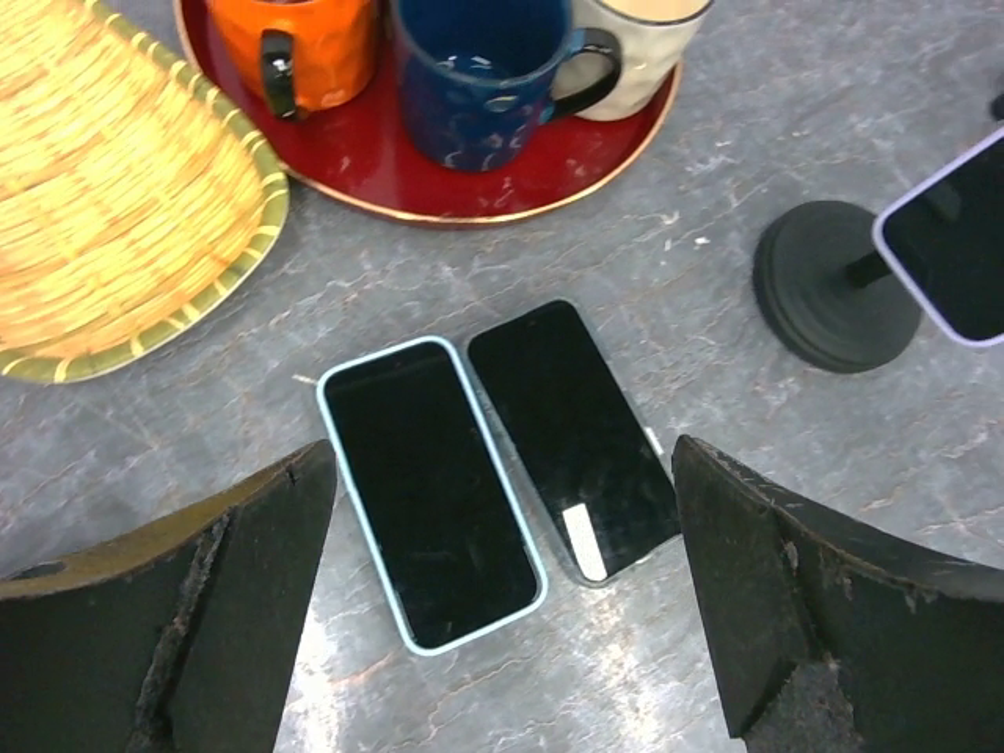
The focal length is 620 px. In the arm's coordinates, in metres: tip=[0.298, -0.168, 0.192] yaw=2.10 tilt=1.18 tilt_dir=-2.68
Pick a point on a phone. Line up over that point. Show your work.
Phone: at (444, 526)
Going straight down, the gripper lands at: (453, 514)
Offset right in the image ≈ -0.004 m
Offset up in the image ≈ -0.006 m
Image right, in the arm's axes = (cos(yaw), sin(yaw)) = (cos(2.10), sin(2.10)) = (-0.505, 0.863)
Image up, in the arm's axes = (-sin(yaw), cos(yaw)) = (-0.863, -0.505)
Move = offset right × image right + offset up × image up = -0.004 × (-0.505, 0.863) + (-0.006) × (-0.863, -0.505) = (0.007, 0.000) m
Goal = tip + move = (0.298, -0.168) + (0.007, 0.000) = (0.305, -0.168) m
Length of the move = √(0.007² + 0.000²) = 0.007 m
Lined up already (within 0.02 m)? 0.007 < 0.02, so yes
